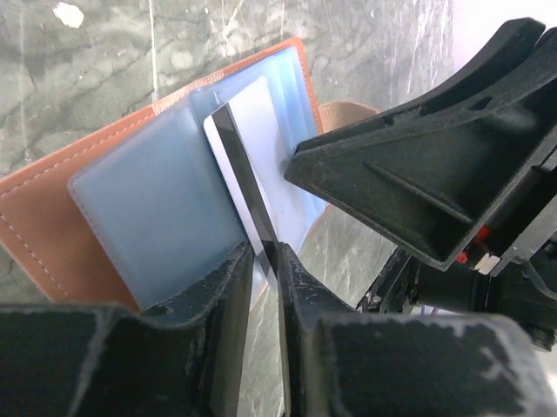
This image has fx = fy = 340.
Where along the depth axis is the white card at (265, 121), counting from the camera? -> 152 millimeters
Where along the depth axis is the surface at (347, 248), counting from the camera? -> 258 millimeters
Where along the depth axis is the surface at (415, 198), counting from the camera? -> 143 millimeters
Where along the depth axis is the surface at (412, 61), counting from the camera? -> 333 millimeters
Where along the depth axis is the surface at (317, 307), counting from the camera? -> 80 millimeters
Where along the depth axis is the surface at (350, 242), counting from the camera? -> 260 millimeters
